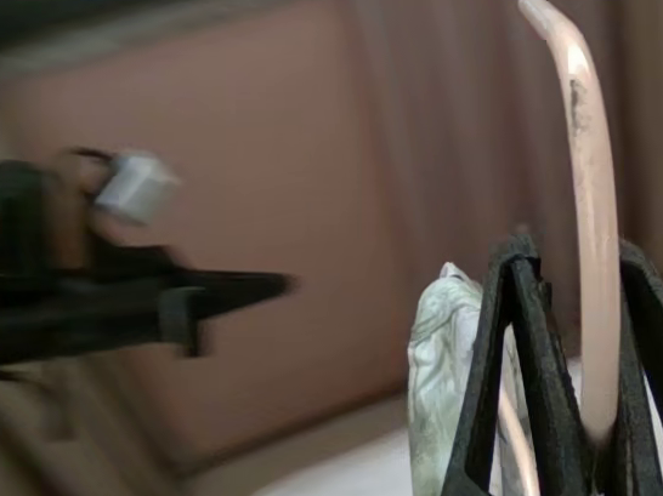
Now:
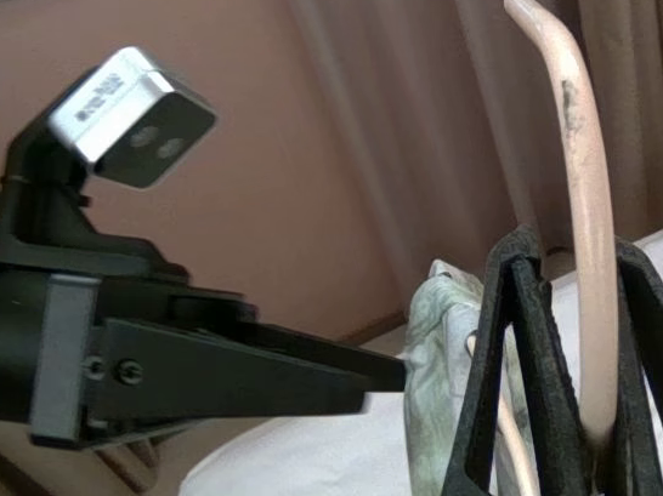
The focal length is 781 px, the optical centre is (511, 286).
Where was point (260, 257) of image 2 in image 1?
[312, 307]
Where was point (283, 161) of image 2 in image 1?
[344, 219]
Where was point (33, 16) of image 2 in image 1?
[139, 70]
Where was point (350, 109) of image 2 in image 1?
[413, 176]
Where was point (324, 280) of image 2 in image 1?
[369, 334]
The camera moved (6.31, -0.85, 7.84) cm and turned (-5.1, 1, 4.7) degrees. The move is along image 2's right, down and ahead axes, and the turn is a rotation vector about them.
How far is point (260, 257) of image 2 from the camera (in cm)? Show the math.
Match in image 1: (312, 307)
Lens distortion: small
With the camera's turn undone = (312, 307) rotated by (5.1, -1, -4.7) degrees = (297, 254)
Disparity in x = 297 − 260 = 37 px
Pixels from centre = 297 − 511 = -214 px
Depth = (focal length × move right − pixels from centre × move ahead) ÷ disparity = (781 × 6.31 − (-214) × 7.84) ÷ 37 = (4928.11 − (-1677.76)) ÷ 37 = 6605.87 ÷ 37 = 178.5 cm
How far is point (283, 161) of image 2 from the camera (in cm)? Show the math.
Match in image 1: (344, 219)
Lens distortion: small
With the camera's turn undone = (344, 219) rotated by (5.1, -1, -4.7) degrees = (320, 163)
Disparity in x = 320 − 283 = 37 px
Pixels from centre = 320 − 511 = -191 px
Depth = (focal length × move right − pixels from centre × move ahead) ÷ disparity = (781 × 6.31 − (-191) × 7.84) ÷ 37 = (4928.11 − (-1497.44)) ÷ 37 = 6425.55 ÷ 37 = 173.7 cm
